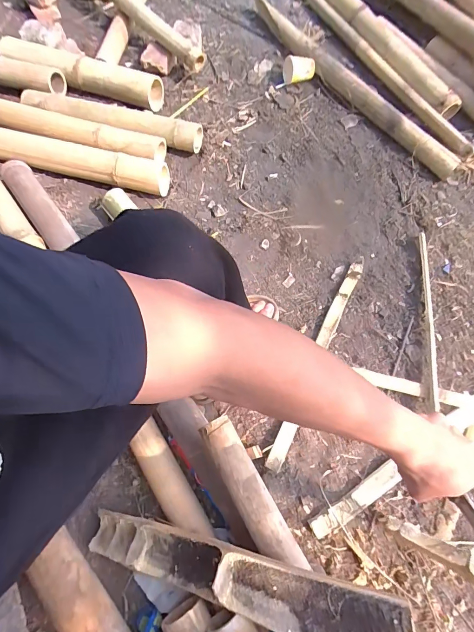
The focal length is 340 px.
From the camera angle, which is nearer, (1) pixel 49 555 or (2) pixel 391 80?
(1) pixel 49 555

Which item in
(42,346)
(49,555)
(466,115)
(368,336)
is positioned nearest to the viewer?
(42,346)

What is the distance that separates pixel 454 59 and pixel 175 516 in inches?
53.85

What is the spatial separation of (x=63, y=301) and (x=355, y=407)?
0.23 meters

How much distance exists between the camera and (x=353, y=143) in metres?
0.97

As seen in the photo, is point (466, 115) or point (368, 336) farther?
point (466, 115)

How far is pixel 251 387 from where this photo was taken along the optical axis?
228mm

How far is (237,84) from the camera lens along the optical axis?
104.5 cm

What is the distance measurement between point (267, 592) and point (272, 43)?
1.45 metres

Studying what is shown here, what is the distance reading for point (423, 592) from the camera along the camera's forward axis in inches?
24.56

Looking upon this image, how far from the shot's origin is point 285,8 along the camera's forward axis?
1239 mm

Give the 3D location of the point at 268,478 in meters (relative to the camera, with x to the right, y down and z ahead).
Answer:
(0.064, 0.329, 0.680)

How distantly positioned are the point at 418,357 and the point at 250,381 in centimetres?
67.2

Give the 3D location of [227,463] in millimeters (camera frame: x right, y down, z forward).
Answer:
(-17, 242, 552)

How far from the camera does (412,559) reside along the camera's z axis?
0.64 m

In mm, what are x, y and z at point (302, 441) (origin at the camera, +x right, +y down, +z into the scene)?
(137, 263, 710)

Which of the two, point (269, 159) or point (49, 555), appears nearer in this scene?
point (49, 555)

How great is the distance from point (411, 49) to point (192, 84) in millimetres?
627

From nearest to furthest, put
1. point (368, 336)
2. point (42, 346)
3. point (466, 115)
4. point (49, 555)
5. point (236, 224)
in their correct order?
point (42, 346), point (49, 555), point (368, 336), point (236, 224), point (466, 115)

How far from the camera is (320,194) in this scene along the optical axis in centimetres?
93.3

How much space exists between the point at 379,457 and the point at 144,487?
482 mm

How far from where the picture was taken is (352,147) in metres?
0.97

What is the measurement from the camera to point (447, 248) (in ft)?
2.79
